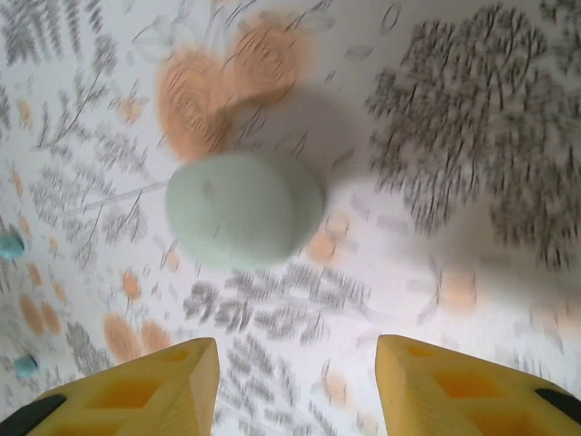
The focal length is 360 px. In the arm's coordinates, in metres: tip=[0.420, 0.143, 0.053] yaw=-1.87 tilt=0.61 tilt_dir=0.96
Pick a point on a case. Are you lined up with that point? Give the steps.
Case: at (243, 207)
Spot straight below the gripper: (362, 289)
Offset right in the image ≈ -0.033 m
Offset up in the image ≈ 0.032 m
Image right, in the arm's axes = (cos(yaw), sin(yaw)) = (cos(-1.87), sin(-1.87)) = (-0.295, -0.956)
Image up, in the arm's axes = (-sin(yaw), cos(yaw)) = (0.956, -0.295)
Move = offset right × image right + offset up × image up = -0.033 × (-0.295, -0.956) + 0.032 × (0.956, -0.295) = (0.040, 0.022) m
Target = tip + move = (0.420, 0.143) + (0.040, 0.022) = (0.460, 0.165) m
Length of the move = √(0.040² + 0.022²) = 0.046 m
Lined up (within 0.02 m)? 0.046 ≥ 0.02, so no
